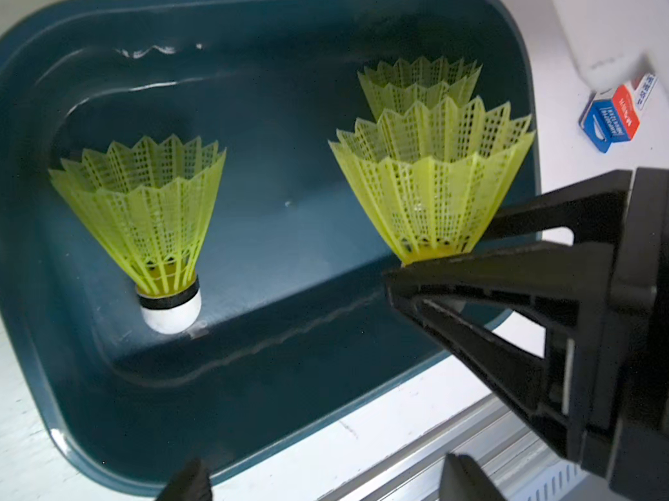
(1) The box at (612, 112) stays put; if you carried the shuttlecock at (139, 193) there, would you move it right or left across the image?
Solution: right
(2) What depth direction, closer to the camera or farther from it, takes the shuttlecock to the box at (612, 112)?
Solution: farther
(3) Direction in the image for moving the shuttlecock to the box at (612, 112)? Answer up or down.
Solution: up
